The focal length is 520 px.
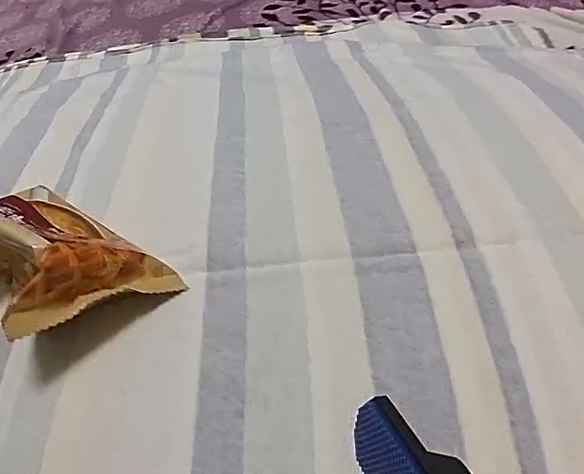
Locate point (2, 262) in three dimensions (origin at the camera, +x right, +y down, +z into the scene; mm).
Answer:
(-133, 11, 213)

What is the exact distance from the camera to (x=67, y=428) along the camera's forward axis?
0.170 metres

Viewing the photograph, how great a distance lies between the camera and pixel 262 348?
194 millimetres

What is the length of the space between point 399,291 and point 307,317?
0.040 metres

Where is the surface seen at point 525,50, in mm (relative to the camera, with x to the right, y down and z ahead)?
(228, -173, 435)

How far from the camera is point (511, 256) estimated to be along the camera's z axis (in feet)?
0.724

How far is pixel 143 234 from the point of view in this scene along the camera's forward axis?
0.809 feet

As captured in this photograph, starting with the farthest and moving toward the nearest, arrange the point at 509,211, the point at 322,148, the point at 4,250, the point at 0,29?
the point at 0,29, the point at 322,148, the point at 509,211, the point at 4,250

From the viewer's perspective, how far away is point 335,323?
0.201 metres

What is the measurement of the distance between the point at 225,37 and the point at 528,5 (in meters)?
0.458

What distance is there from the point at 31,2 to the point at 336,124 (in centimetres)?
83.2

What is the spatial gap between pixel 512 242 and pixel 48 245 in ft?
0.656

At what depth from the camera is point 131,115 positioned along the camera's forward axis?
35.0 cm

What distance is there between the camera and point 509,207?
244 mm

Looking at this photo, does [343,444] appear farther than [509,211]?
No

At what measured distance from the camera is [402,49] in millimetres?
424

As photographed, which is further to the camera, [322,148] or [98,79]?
[98,79]

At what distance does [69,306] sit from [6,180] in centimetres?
16.3

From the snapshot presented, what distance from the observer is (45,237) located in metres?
0.187

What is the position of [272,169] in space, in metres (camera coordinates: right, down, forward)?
(-0.010, -0.037, 0.281)

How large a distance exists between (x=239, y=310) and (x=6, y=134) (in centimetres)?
26.9

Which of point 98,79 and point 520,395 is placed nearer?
point 520,395

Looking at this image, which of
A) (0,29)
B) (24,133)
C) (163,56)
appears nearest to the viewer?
(24,133)
